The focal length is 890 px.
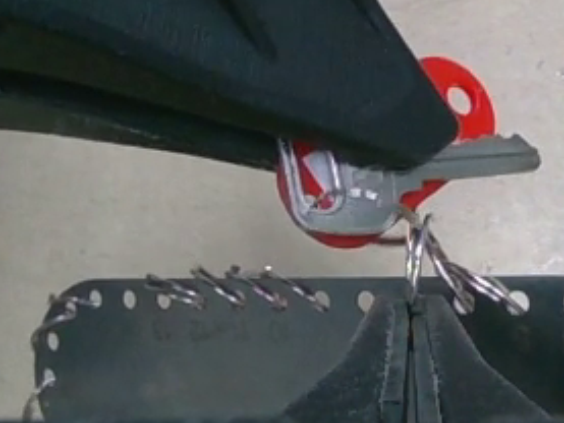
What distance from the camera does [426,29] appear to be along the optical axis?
27.0 cm

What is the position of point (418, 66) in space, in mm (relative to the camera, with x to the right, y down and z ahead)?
(24, -26, 152)

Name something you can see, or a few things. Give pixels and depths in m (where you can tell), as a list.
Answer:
- plate (178,338)
- key (469,159): 0.158 m

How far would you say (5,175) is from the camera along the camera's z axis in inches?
11.88

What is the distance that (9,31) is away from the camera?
0.394ft

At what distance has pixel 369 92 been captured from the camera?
5.75 inches

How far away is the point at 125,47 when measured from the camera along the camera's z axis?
12.5cm

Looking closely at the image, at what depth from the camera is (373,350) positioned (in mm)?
111

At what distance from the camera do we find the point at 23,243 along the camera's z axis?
0.28 meters

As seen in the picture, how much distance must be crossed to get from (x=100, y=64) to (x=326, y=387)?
0.188 feet

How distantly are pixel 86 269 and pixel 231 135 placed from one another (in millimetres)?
133

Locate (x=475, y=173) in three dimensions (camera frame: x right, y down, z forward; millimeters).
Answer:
(36, -7, 159)

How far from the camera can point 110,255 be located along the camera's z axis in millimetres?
268
